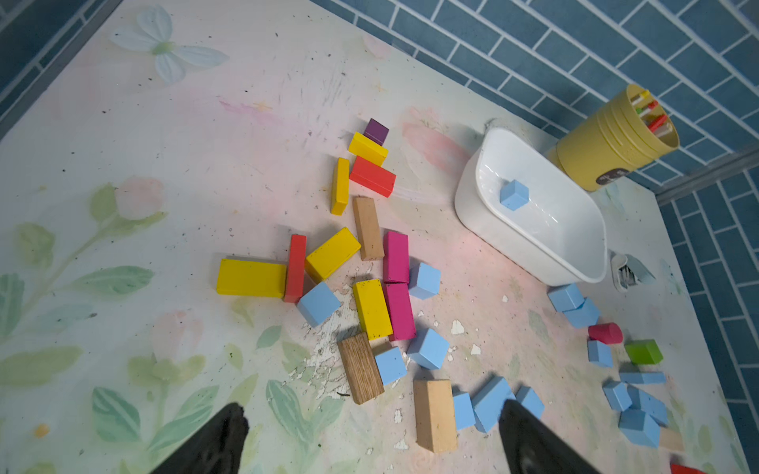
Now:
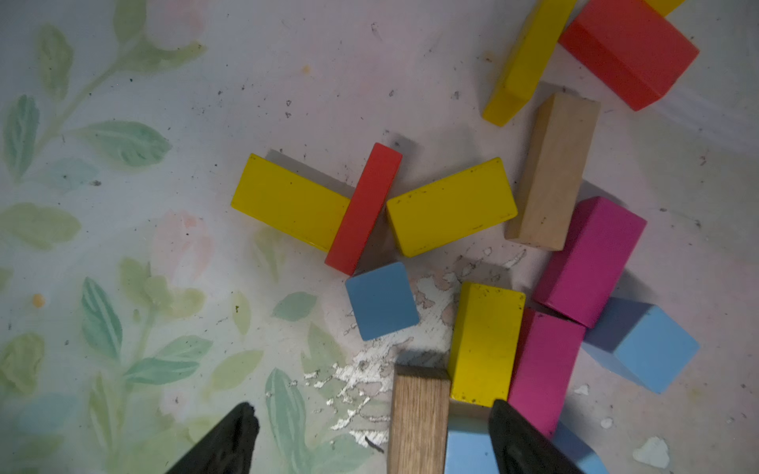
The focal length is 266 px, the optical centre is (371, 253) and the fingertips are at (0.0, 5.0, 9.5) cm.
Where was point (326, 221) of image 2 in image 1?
[275, 281]
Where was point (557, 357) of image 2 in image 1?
[403, 301]
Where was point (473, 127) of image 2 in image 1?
[329, 218]
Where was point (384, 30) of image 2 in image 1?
[272, 187]
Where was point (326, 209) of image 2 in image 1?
[273, 274]
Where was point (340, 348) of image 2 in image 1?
[304, 348]
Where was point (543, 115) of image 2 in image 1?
[355, 207]
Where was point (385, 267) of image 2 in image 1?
[317, 286]
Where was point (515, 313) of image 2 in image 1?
[379, 288]
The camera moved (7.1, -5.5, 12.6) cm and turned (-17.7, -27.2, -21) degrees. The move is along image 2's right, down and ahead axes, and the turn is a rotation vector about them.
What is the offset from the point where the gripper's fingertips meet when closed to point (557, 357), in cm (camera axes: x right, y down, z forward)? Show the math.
In image 1: (403, 301)
Lens distortion: small
Without the rotation = (403, 301) rotated by (17.7, 27.2, 21) degrees = (538, 255)
Parallax in y = 255 - 357 = -102 px
Pixels from centre = 255 - 253 = 2 px
Depth = (focal length × move down - pixels from centre × move ahead) / parallax = (266 × (-5.5) - 2 × 12.6) / (-102) = (-1463 - 25.2) / (-102) = -1488.2 / (-102) = 14.6 cm
Right of the camera ≈ 10.3 cm
Down from the camera ≈ 5.3 cm
Offset = (right, down, depth) - fingertips = (10.3, 5.3, 14.6) - (0.0, 5.0, 9.5) = (10.3, 0.3, 5.1) cm
Would closing now pinch that exact spot? no
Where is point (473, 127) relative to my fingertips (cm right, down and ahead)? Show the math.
In image 1: (329, 218)
Lens distortion: small
Without the rotation = (329, 218) rotated by (17.7, 27.2, 21) degrees = (495, 134)
Parallax in x = 495 - 473 = 22 px
Pixels from centre = 495 - 371 = 124 px
Depth = (focal length × move right - pixels from centre × move ahead) / parallax = (266 × 7.1 - 124 × 12.6) / 22 = (1888.6 - 1562.4) / 22 = 326.2 / 22 = 14.8 cm
Right of the camera ≈ 5.7 cm
Down from the camera ≈ -6.6 cm
Offset = (right, down, depth) - fingertips = (5.7, -6.6, 14.8) - (0.0, 5.0, 9.5) = (5.7, -11.6, 5.3) cm
Would closing now pinch that exact spot? no
